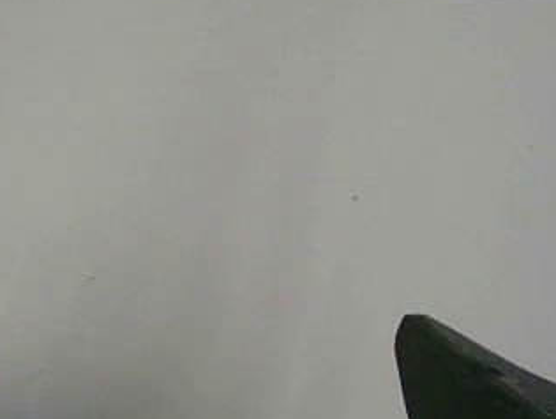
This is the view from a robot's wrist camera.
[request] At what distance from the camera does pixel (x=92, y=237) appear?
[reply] 0.478 meters
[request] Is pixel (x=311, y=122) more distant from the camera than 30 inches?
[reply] No
